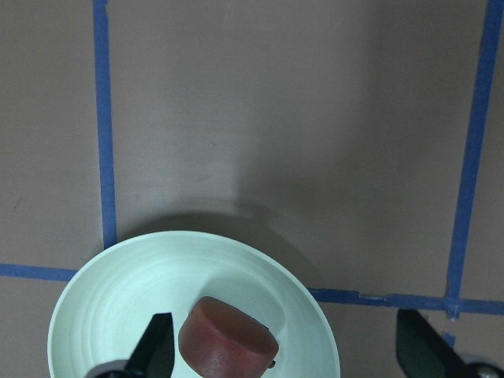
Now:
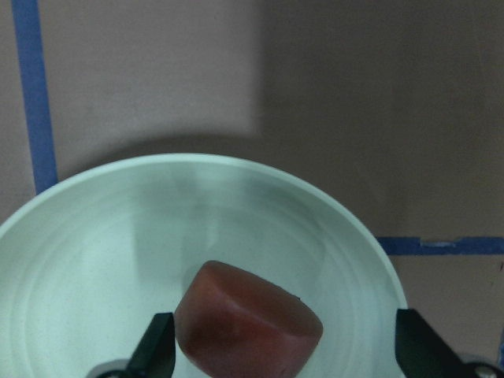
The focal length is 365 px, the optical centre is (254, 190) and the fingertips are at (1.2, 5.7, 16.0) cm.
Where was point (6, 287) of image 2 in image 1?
[81, 302]
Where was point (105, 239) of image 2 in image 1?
[142, 276]
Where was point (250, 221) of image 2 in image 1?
[234, 272]
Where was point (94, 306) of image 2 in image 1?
[133, 320]
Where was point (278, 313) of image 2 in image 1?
[244, 336]
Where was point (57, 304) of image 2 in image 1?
[111, 316]
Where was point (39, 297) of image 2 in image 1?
[101, 311]
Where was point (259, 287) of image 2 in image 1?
[235, 317]
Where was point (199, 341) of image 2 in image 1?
[192, 350]
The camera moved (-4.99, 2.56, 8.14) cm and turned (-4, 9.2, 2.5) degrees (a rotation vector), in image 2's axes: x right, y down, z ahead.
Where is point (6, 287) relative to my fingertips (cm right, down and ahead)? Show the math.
Same point in image 1: (81, 302)
Lens distortion: small
Without the rotation = (81, 302) rotated by (4, -9.2, -2.5) degrees = (12, 293)
Shift in x = 12 − 6 = 6 px, too small to triangulate
Depth by eye ≈ 15.1 cm
Right of the camera = (x − centre x) × depth ÷ focal length = (6 − 254) × 15.1 ÷ 365 = -10.3 cm
Down from the camera = (y − centre y) × depth ÷ focal length = (287 − 190) × 15.1 ÷ 365 = 4.0 cm
Offset = (right, down, depth) − fingertips = (-10.3, 4.0, 15.1) − (1.2, 5.7, 16.0) = (-11.5, -1.7, -0.9) cm
Would closing now pinch that exact spot? no
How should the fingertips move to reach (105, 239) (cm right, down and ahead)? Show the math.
Same point in image 1: (142, 276)
Lens distortion: small
Without the rotation = (142, 276) rotated by (4, -9.2, -2.5) degrees = (80, 260)
Shift in x = 80 − 105 = -25 px
Pixels from centre = 80 − 254 = -174 px
Depth = (focal length × move right − pixels from centre × move ahead) ÷ shift = (365 × (-4.99) − (-174) × 8.14) ÷ (-25) = (-1821.35 − (-1416.36)) ÷ (-25) = -404.99 ÷ (-25) = 16.2 cm
Right of the camera = (x − centre x) × depth ÷ focal length = (105 − 254) × 16.2 ÷ 365 = -6.6 cm
Down from the camera = (y − centre y) × depth ÷ focal length = (239 − 190) × 16.2 ÷ 365 = 2.2 cm
Offset = (right, down, depth) − fingertips = (-6.6, 2.2, 16.2) − (1.2, 5.7, 16.0) = (-7.8, -3.5, 0.2) cm
Would closing now pinch that exact spot? no
